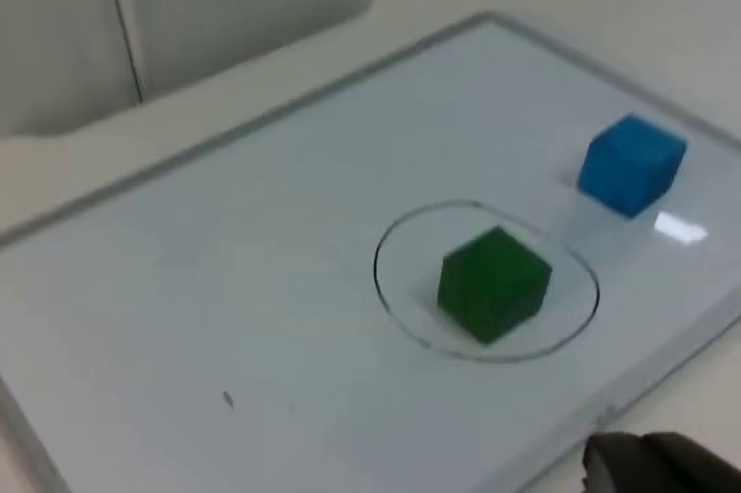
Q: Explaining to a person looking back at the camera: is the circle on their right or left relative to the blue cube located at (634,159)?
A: Right
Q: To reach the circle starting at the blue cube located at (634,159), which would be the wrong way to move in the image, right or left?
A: Right
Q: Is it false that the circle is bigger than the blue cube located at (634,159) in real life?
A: No
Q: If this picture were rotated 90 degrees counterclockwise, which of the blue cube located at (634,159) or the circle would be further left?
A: The blue cube
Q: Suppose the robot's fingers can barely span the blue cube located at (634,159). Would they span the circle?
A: No
